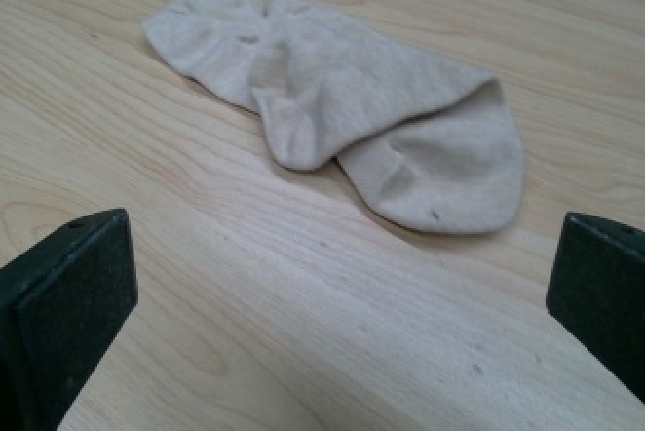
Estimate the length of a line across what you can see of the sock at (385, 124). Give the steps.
True size ≈ 21.2 cm
Endpoints: (144, 28), (521, 179)
Apparent size = √((521 - 144)² + (179 - 28)²) = 406 px
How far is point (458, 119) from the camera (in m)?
0.183
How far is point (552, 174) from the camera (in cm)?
19.4
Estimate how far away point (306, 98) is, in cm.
19.5
